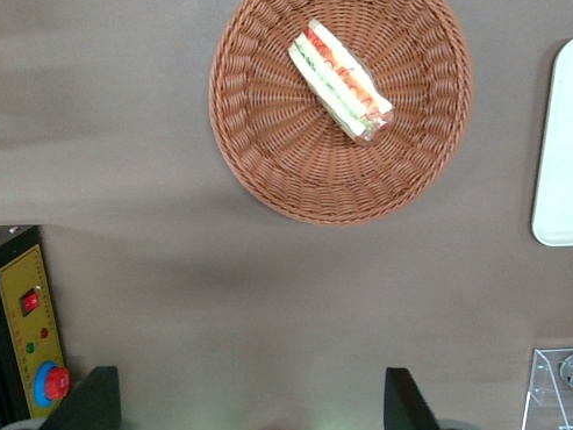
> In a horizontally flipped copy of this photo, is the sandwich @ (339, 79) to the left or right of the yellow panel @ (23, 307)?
left
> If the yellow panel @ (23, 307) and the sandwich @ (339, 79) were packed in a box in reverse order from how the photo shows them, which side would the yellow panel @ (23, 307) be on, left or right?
right
